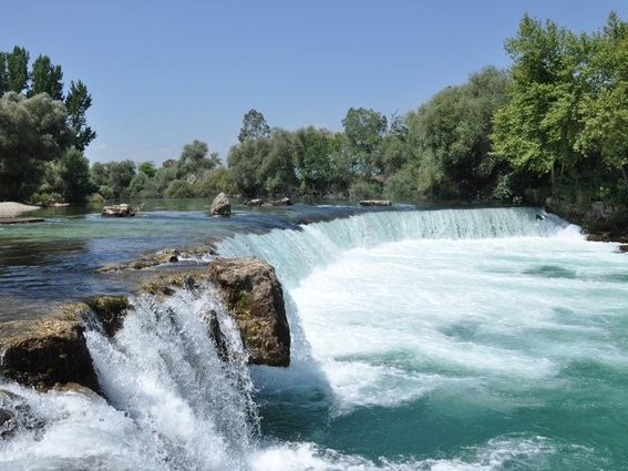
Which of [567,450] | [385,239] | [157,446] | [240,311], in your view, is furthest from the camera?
[385,239]

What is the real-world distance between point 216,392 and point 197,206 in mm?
32271

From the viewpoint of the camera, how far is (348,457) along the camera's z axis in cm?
665

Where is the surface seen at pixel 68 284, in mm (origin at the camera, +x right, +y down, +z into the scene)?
(-3968, 786, 8785)

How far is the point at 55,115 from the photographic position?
41.2m

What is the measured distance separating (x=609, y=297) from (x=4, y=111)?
37905 millimetres

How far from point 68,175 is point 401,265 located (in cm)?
3611

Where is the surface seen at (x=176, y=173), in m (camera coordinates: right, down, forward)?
(-19.80, -8.94, 78.78)

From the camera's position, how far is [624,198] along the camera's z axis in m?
26.3

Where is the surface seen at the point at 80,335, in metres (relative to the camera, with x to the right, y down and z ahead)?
(-2.36, 1.01, 5.49)

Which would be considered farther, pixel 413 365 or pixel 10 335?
pixel 413 365

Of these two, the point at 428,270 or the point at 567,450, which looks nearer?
the point at 567,450

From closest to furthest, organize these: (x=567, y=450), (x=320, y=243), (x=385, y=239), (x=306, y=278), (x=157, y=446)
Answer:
(x=157, y=446)
(x=567, y=450)
(x=306, y=278)
(x=320, y=243)
(x=385, y=239)

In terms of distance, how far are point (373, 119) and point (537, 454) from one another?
192 feet

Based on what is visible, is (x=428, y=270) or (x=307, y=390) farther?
(x=428, y=270)

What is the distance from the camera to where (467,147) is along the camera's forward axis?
38550 mm

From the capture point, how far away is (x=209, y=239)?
15.1 m

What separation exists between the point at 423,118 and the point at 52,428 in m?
39.7

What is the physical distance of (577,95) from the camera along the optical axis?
2645 cm

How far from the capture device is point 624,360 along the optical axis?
9885mm

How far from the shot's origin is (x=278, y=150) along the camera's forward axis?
5990 centimetres

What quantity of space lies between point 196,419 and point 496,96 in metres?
36.8

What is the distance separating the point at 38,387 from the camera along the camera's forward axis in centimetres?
497
